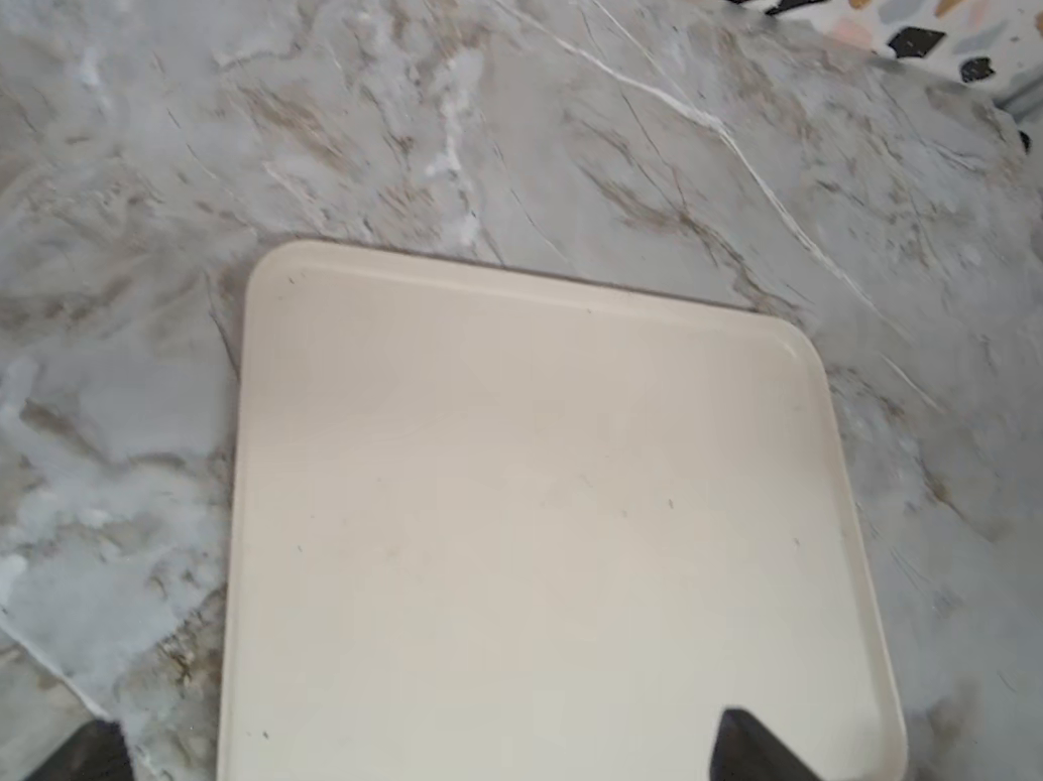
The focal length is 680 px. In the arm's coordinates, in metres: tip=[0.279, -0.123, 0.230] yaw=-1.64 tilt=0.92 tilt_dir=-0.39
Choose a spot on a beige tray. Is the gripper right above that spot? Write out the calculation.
Beige tray: pixel (553, 556)
Spot straight below the gripper: (231, 693)
Error right in the picture ≈ 0.156 m
Error up in the picture ≈ 0.057 m
Picture right, in the arm's axes = (cos(yaw), sin(yaw)) = (cos(-1.64), sin(-1.64)) = (-0.069, -0.998)
Picture up, in the arm's axes = (-sin(yaw), cos(yaw)) = (0.998, -0.069)
Move = error right × picture right + error up × picture up = 0.156 × (-0.069, -0.998) + 0.057 × (0.998, -0.069) = (0.046, -0.160) m
Goal = tip + move = (0.279, -0.123) + (0.046, -0.160) = (0.325, -0.283) m
Distance to move = √(0.046² + (-0.160)²) = 0.166 m
Lined up (within 0.02 m)? 0.166 ≥ 0.02, so no
